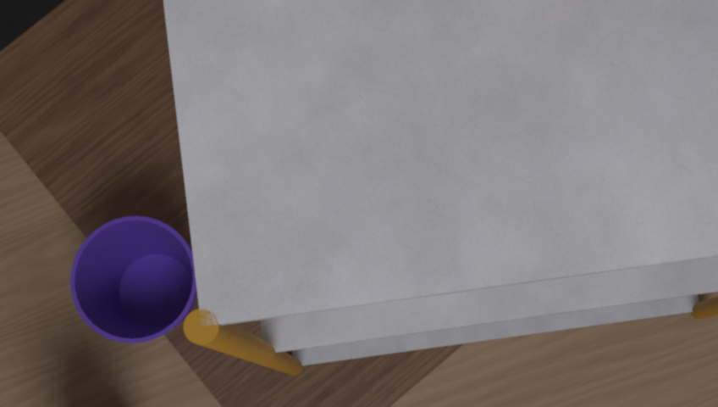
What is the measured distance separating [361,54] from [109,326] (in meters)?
0.481

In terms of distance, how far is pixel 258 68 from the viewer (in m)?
0.461

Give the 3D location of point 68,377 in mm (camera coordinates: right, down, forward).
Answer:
(-218, 130, 951)

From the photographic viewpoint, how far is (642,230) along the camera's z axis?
450 millimetres

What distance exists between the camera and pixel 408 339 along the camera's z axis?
94.3cm

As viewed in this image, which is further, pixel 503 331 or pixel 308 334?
pixel 503 331

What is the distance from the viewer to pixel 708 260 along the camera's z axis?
0.699 m

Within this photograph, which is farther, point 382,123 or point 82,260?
point 82,260

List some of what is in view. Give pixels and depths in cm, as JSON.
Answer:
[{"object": "cup", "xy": [134, 279], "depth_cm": 95.5}]

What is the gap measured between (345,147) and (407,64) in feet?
0.125

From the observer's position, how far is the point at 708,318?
95.1 cm

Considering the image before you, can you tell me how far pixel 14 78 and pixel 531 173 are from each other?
2.069 feet

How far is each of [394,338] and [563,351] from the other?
12.7 centimetres

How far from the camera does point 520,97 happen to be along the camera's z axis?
458 mm

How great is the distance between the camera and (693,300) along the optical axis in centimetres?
94.5

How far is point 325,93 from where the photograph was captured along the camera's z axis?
459 millimetres

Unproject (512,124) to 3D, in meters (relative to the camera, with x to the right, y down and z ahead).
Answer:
(0.055, -0.028, 0.457)

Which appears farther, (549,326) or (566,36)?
(549,326)
